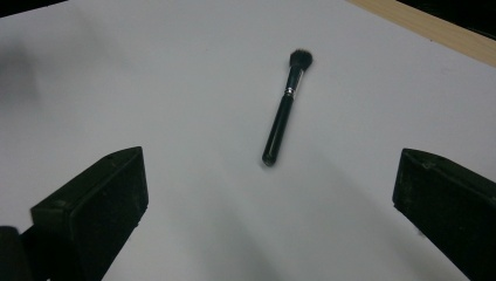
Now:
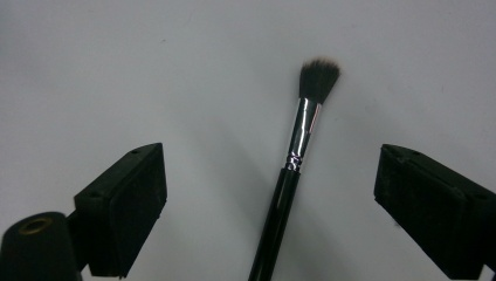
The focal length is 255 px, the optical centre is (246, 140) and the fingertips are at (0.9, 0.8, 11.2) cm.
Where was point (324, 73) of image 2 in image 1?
[304, 55]
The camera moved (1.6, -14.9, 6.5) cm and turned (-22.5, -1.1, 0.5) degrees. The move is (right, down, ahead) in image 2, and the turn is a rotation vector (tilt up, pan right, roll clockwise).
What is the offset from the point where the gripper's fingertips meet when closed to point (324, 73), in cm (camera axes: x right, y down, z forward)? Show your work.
Match in image 1: (304, 55)
Lens distortion: small
Without the rotation = (304, 55) rotated by (22.5, 1.1, -0.5) degrees = (323, -83)
Parallax in y = -83 - 73 = -156 px
Pixels from centre = -83 - 140 = -223 px
Depth = (focal length * move down - pixels from centre * move ahead) / parallax = (255 * (-14.9) - (-223) * 6.5) / (-156) = (-3799.5 - (-1449.5)) / (-156) = -2350 / (-156) = 15.1 cm
Right of the camera = (x - centre x) * depth / focal length = (324 - 246) * 15.1 / 255 = 4.6 cm
Down from the camera = (y - centre y) * depth / focal length = (73 - 140) * 15.1 / 255 = -4.0 cm
From the fingertips = (right, down, depth) - fingertips = (4.6, -4.0, 15.1) - (0.9, 0.8, 11.2) = (3.7, -4.8, 3.9) cm
Between the fingers? no
